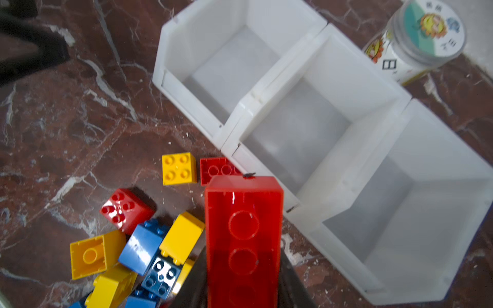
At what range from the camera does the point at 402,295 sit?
0.572 ft

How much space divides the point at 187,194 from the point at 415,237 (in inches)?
10.97

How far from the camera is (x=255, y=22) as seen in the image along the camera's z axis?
0.261 meters

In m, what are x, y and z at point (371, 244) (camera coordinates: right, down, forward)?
(0.178, 0.115, 0.236)

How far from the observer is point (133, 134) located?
0.237 m

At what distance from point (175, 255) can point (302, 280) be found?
0.161 metres

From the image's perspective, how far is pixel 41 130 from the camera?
22.8 centimetres

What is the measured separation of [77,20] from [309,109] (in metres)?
0.371

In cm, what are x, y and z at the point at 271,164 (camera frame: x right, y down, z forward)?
(4.2, 1.3, 24.1)

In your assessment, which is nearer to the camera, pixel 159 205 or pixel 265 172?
pixel 265 172

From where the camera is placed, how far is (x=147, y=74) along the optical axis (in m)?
0.254

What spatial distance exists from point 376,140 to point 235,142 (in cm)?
14.6

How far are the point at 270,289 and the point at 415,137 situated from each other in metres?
0.249

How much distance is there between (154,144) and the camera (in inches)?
9.33

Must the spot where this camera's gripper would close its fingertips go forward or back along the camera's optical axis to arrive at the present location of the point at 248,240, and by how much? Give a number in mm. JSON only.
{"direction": "back", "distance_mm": 23}

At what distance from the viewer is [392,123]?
0.182m

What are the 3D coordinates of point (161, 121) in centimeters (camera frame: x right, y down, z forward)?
(-11.1, -4.4, 24.3)

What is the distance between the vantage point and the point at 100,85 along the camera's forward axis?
24.5 centimetres

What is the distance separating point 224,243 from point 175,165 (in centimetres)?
14.3

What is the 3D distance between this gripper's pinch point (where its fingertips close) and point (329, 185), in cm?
12.3

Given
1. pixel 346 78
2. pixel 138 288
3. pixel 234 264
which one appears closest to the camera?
pixel 234 264

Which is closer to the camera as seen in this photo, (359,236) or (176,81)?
(176,81)

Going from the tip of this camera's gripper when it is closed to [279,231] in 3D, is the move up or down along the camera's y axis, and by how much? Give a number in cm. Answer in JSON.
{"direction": "up", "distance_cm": 2.1}

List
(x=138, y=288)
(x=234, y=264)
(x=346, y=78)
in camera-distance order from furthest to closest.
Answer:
(x=346, y=78)
(x=138, y=288)
(x=234, y=264)

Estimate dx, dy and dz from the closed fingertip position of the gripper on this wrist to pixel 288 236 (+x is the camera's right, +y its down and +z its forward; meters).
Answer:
(0.062, 0.050, 0.135)

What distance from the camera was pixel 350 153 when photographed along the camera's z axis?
0.620 feet
